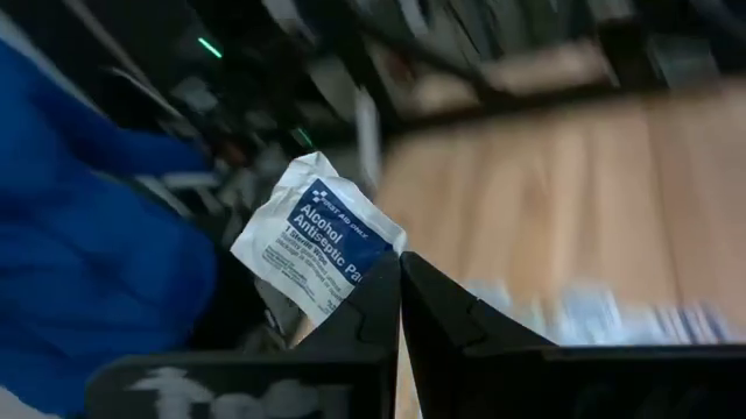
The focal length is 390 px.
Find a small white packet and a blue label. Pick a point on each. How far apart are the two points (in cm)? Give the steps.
Small white packet: at (317, 236), depth: about 12.3 cm
Blue label: at (351, 244), depth: about 11.9 cm
Gap in the image plane: about 1.1 cm
Depth gap = 12.3 - 11.9 = 0.4 cm
Distance = sqrt(gap in the image plane^2 + depth gap^2) = sqrt(1.1^2 + 0.4^2) = 1.2 cm
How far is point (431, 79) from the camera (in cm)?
75.9
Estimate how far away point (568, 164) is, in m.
0.487
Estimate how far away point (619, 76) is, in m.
0.517
